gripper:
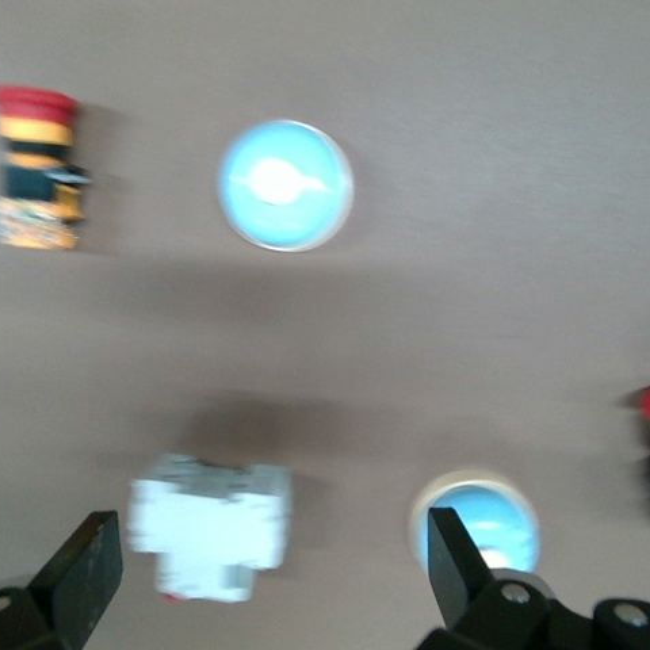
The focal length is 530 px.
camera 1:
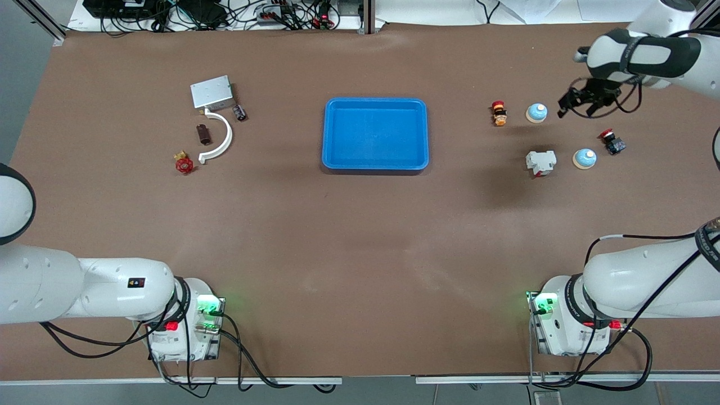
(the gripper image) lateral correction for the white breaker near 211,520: left
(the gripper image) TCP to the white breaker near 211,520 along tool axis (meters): 0.105
